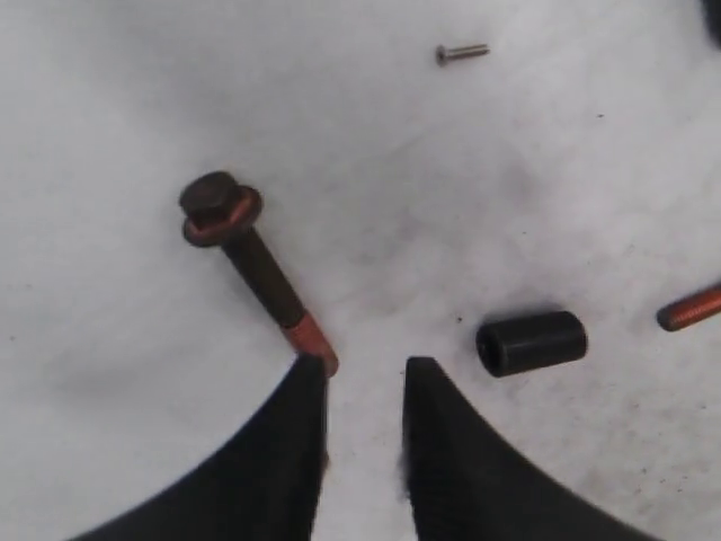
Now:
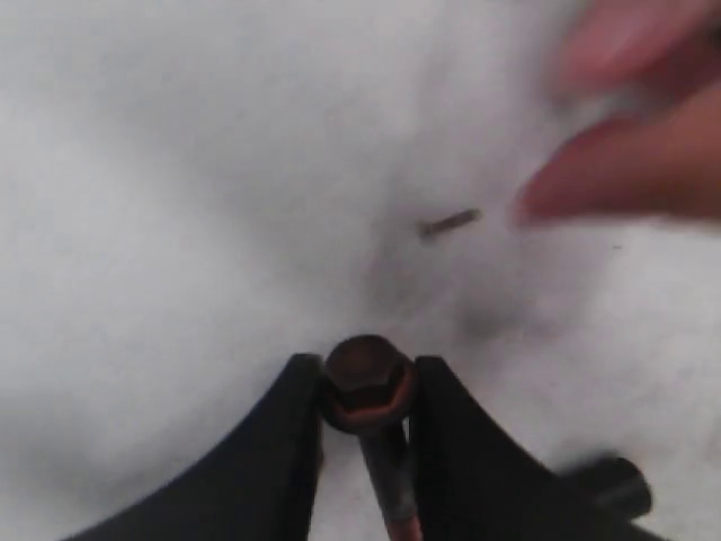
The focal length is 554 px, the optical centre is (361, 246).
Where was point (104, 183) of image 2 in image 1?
out of view
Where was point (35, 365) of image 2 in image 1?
[95, 100]
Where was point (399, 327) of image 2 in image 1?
[425, 147]
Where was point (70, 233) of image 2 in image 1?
out of view
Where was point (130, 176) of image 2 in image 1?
out of view
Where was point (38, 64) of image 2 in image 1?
out of view
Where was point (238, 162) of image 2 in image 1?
out of view
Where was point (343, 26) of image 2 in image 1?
out of view
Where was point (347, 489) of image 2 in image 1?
[346, 286]
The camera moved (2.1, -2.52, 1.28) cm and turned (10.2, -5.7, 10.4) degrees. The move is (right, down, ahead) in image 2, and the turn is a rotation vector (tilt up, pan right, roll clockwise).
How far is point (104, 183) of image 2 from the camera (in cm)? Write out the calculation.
Match in image 1: out of view, so can't triangulate
Estimated depth ≈ 11.6 cm
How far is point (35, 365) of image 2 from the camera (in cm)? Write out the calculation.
Match in image 1: (95, 100)
Lens distortion: small
Corrected for the turn = (95, 100) rotated by (-10.2, 5.7, -10.4) degrees = (153, 247)
Shift in x = 153 - 35 = 118 px
Pixels from centre = 153 - 361 = -208 px
Depth = (focal length · move right - pixels from centre · move ahead) / shift = (554 · 2.1 - (-208) · 1.28) / 118 = (1163.4 - (-266.24)) / 118 = 1429.64 / 118 = 12.1 cm
